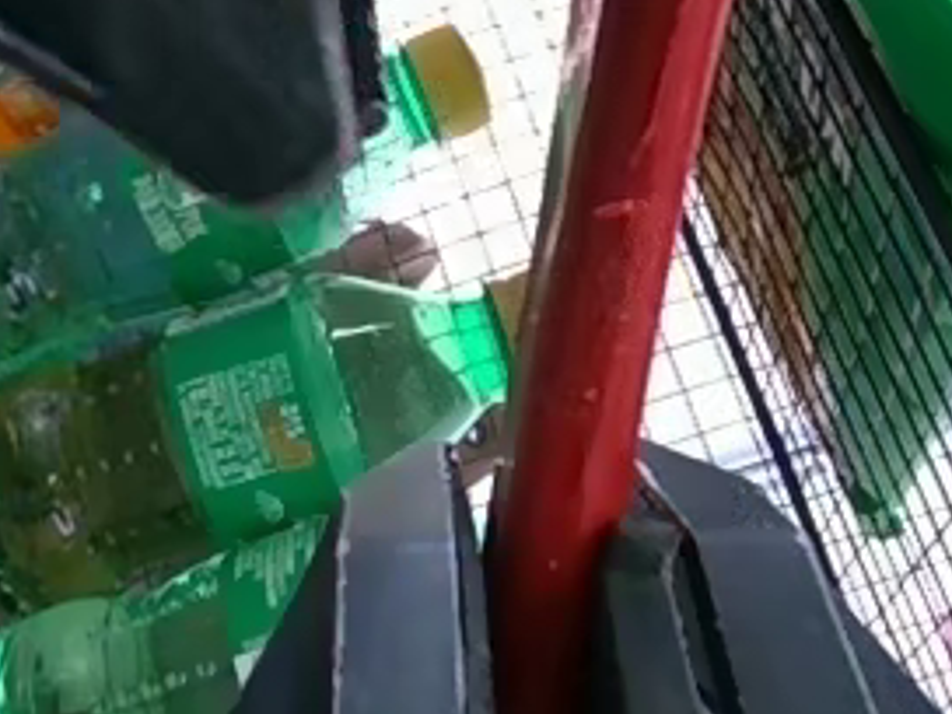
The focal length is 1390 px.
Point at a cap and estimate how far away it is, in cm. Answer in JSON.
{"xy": [439, 54], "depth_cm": 36.7}
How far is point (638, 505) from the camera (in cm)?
8.2
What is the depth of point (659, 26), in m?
0.072
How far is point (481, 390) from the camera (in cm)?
34.8
